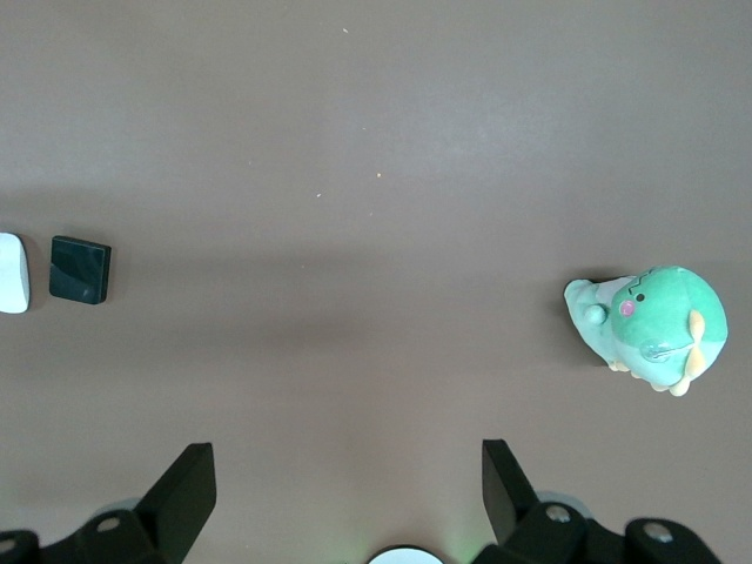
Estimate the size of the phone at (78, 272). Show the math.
Physical size ≈ 8.7 cm
Edges: (75, 301), (82, 240)
Size in the image = sqrt((82 - 75)^2 + (301 - 240)^2) = 61 px
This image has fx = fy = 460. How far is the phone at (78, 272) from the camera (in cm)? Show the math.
Distance = focal length * physical size / size in the image = 460 * 8.7 / 61 = 65.6 cm
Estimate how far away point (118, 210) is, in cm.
61.1
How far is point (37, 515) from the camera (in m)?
0.725
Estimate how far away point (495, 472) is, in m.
0.132
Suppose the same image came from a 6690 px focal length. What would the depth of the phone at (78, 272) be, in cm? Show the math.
Distance = focal length * physical size / size in the image = 6690 * 8.7 / 61 = 954.1 cm
